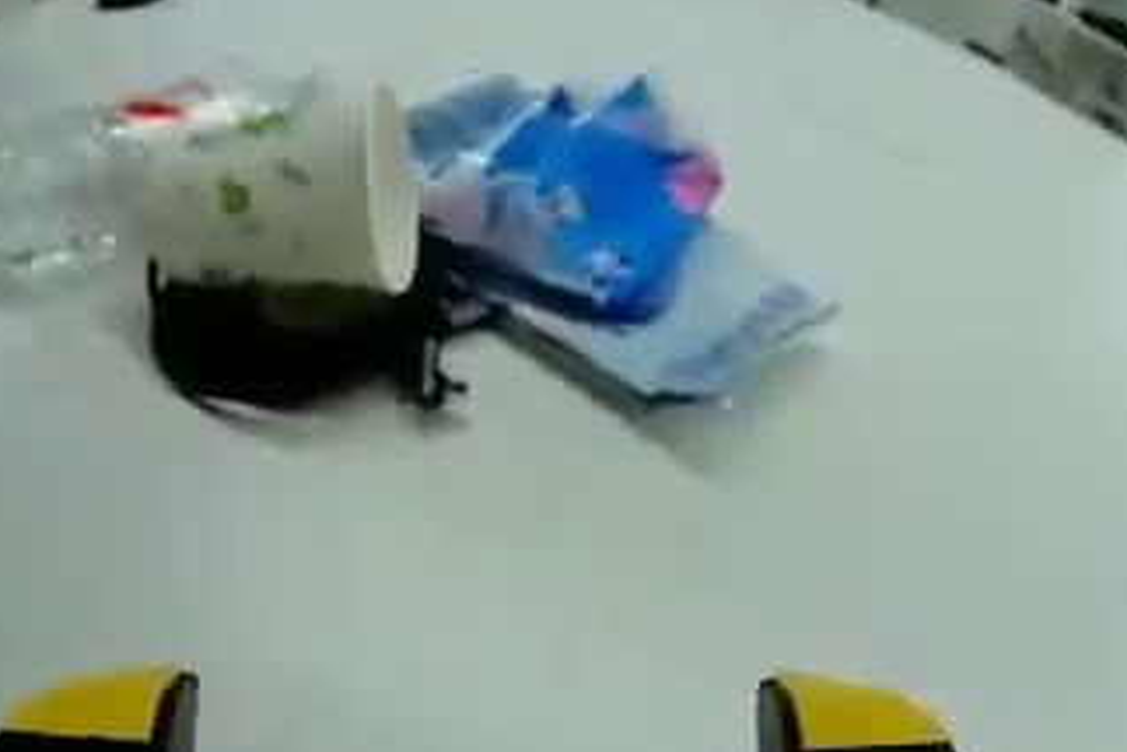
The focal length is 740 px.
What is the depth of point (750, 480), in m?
0.238
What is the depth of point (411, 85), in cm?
43.5
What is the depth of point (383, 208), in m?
0.229
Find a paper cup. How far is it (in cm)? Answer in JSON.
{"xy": [295, 194], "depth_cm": 21.8}
